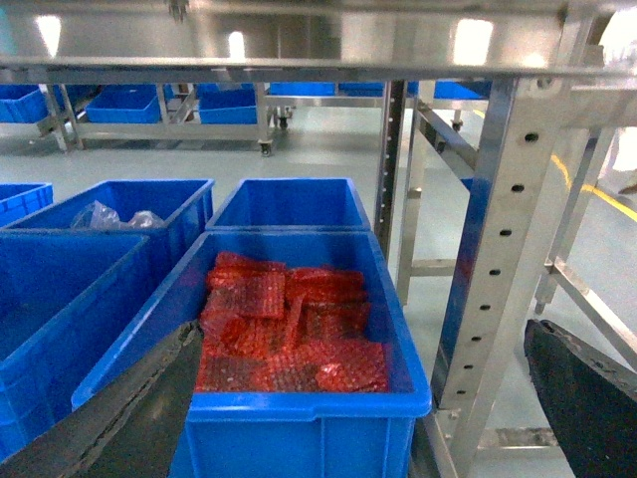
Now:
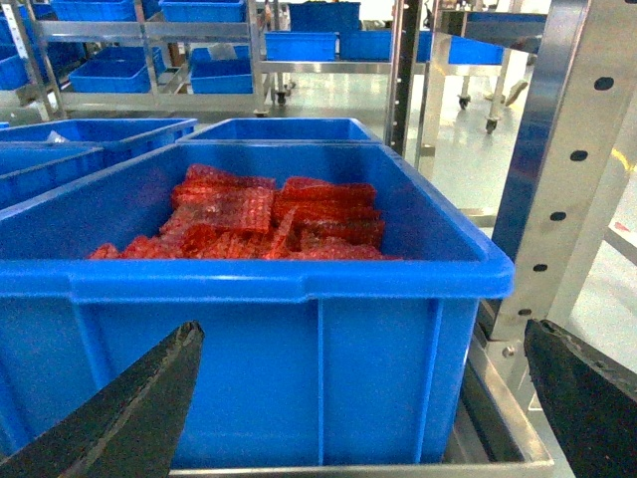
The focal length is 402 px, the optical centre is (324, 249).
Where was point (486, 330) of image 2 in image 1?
[436, 398]
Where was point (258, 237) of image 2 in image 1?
[275, 321]
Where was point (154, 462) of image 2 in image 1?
on the gripper
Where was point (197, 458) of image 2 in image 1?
out of view
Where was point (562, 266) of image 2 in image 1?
[484, 365]
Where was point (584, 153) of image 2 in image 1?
[490, 305]
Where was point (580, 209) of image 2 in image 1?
[492, 334]
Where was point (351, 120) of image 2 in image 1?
[347, 183]
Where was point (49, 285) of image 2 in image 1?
hidden
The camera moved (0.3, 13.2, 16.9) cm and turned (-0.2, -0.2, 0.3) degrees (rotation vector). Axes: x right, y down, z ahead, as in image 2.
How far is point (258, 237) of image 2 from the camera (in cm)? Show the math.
In image 1: (275, 321)
Lens distortion: small
Corrected for the turn = (275, 321) rotated by (0.2, 0.2, -0.3) degrees = (277, 320)
Disparity in y = 320 − 237 = 83 px
Pixels from centre = 320 − 249 = 71 px
Depth = (focal length × move down − pixels from centre × move ahead) ÷ disparity = (402 × 13.2 − 71 × 16.9) ÷ 83 = (5306.4 − 1199.9) ÷ 83 = 4106.5 ÷ 83 = 49.5 cm
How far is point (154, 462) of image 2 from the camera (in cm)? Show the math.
In image 1: it moves with the camera, so can't triangulate
Depth by eye ≈ 7.9 cm
